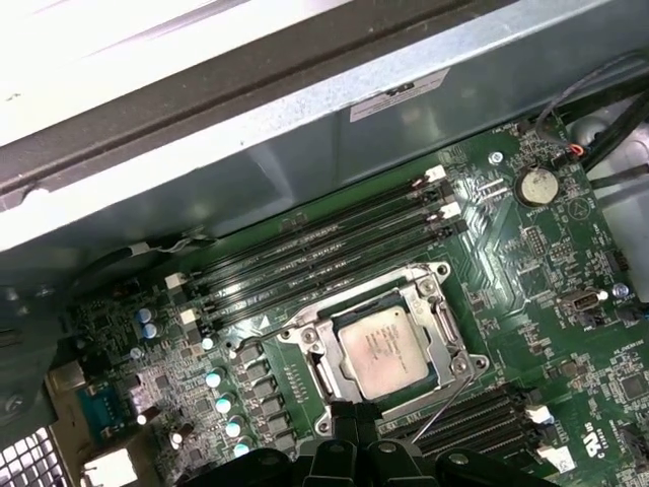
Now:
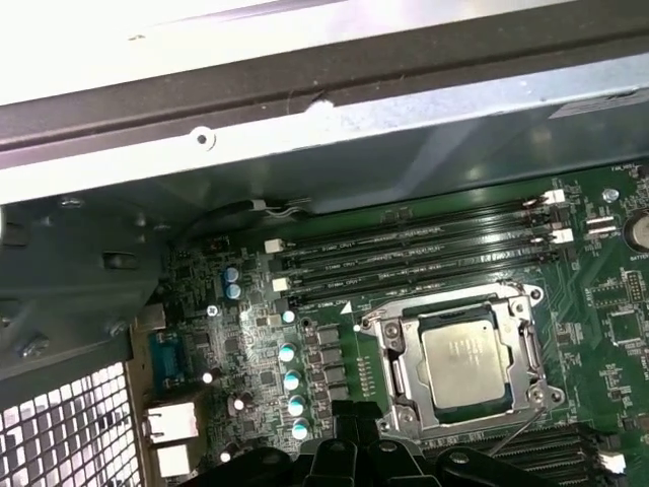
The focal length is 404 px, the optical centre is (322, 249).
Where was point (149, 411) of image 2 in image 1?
[86, 466]
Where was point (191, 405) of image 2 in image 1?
[124, 451]
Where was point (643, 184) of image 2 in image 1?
[525, 140]
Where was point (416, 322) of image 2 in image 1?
[329, 322]
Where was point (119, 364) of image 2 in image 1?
[42, 430]
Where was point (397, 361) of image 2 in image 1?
[319, 364]
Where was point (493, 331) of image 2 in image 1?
[405, 315]
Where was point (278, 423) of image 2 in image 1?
[223, 446]
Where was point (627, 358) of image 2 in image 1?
[541, 312]
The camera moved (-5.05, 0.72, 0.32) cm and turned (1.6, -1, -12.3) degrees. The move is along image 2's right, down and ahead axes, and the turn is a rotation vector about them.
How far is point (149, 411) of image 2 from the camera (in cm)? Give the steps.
In image 1: (86, 466)
Lens distortion: small
Without the rotation = (86, 466) rotated by (-1.6, 1, 12.3) degrees = (50, 423)
Disparity in x = 50 - 149 = -99 px
Pixels from centre = 50 - 322 = -272 px
Depth = (focal length * move right - pixels from centre * move ahead) / disparity = (404 * (-5.05) - (-272) * 0.32) / (-99) = (-2040.2 - (-87.04)) / (-99) = -1953.16 / (-99) = 19.7 cm
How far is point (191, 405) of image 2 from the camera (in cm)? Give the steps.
In image 1: (124, 451)
Lens distortion: small
Without the rotation = (124, 451) rotated by (-1.6, 1, 12.3) degrees = (90, 417)
Disparity in x = 90 - 191 = -101 px
Pixels from centre = 90 - 322 = -232 px
Depth = (focal length * move right - pixels from centre * move ahead) / disparity = (404 * (-5.05) - (-232) * 0.32) / (-101) = (-2040.2 - (-74.24)) / (-101) = -1965.96 / (-101) = 19.5 cm
